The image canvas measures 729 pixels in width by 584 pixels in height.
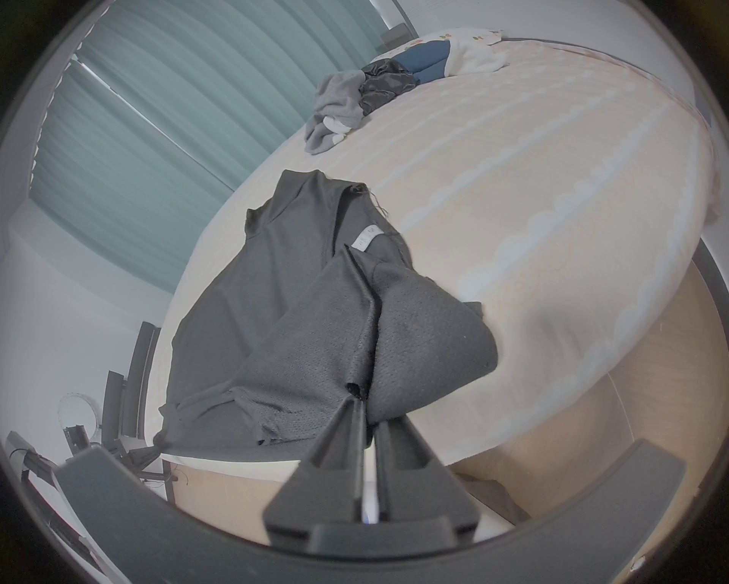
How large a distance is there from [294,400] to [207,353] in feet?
0.752

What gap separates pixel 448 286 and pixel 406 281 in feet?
0.088

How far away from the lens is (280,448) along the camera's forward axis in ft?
0.358

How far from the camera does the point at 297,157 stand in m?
0.470

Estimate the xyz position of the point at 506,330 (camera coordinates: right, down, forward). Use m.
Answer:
(0.073, 0.020, 0.086)

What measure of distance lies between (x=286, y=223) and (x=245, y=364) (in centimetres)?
19.8

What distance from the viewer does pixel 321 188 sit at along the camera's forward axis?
0.246 meters

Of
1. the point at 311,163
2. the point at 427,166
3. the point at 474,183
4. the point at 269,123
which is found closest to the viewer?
the point at 474,183

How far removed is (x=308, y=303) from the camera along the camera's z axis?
14.6 cm

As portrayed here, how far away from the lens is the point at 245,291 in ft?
0.808

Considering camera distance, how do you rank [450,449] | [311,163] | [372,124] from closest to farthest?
[450,449], [372,124], [311,163]

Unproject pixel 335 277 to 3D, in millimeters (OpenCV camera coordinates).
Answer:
(-21, -11, 145)

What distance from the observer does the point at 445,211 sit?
13.8 centimetres

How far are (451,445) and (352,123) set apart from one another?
48.2 cm

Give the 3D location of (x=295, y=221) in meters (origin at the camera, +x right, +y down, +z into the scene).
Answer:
(-0.095, -0.096, 0.252)

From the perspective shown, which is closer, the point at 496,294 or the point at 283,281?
the point at 496,294

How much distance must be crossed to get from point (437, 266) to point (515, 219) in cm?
6.3

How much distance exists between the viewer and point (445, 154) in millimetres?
168

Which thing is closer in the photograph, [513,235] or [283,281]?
[513,235]

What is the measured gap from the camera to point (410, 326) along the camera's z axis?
0.317ft

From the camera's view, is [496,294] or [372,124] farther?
[372,124]

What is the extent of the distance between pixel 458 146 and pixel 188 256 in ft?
7.925

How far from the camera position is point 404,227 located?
0.154m
